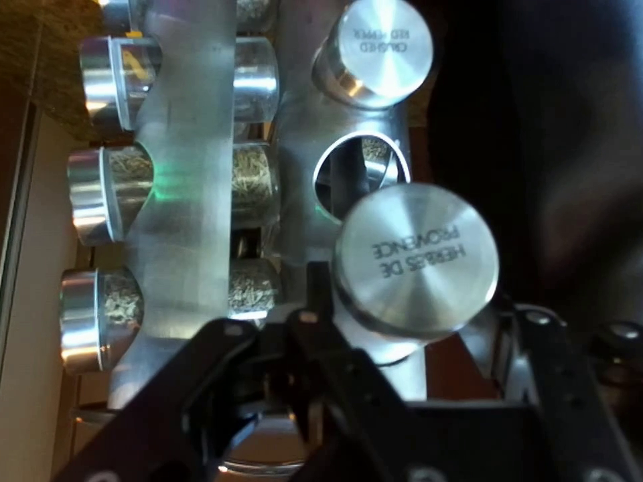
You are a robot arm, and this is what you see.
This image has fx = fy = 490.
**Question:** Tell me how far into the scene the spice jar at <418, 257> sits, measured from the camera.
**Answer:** approx. 5.1 inches

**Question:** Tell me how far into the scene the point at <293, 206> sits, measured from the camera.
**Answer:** approx. 8.0 inches

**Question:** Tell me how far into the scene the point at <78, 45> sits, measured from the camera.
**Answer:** approx. 18.7 inches

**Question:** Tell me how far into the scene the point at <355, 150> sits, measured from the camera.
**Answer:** approx. 8.1 inches

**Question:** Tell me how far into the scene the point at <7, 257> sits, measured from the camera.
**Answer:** approx. 26.4 inches

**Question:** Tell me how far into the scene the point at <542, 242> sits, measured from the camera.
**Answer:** approx. 11.3 inches

